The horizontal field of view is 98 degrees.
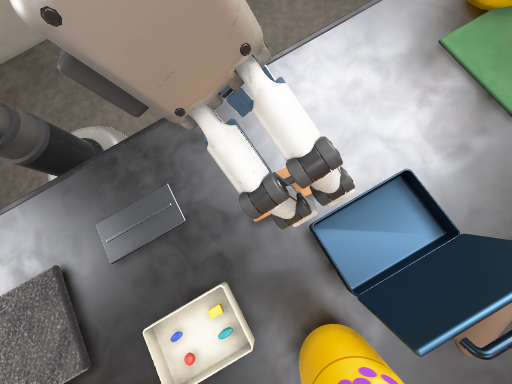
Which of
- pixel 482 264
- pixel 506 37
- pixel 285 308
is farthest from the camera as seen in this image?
pixel 506 37

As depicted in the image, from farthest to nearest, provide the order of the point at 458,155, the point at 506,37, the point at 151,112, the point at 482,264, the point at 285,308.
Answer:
1. the point at 151,112
2. the point at 506,37
3. the point at 458,155
4. the point at 285,308
5. the point at 482,264

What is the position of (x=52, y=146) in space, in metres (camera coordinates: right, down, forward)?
(-0.627, -0.140, 0.681)

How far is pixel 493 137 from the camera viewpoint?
369mm

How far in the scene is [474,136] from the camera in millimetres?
373

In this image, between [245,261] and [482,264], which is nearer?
[482,264]

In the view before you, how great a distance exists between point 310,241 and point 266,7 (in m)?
1.671

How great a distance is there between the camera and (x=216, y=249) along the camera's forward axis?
1.227 ft

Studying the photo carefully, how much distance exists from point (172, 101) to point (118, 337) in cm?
43.1

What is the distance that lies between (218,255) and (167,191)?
14.7 centimetres

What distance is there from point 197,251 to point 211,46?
1.139 ft

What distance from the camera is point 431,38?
418mm

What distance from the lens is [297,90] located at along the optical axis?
421 mm

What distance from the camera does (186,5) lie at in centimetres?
6.5

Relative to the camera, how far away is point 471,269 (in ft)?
0.797

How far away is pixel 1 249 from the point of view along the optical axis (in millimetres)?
411

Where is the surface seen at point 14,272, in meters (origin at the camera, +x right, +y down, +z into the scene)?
(-0.437, 0.146, 0.399)

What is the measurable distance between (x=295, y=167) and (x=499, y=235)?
17.26 inches

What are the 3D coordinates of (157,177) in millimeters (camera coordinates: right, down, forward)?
(-184, -27, 411)

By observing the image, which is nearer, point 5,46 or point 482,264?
point 482,264

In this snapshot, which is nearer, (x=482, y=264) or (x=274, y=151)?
(x=482, y=264)

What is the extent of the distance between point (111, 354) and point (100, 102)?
5.040ft

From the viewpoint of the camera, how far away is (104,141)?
2.893ft
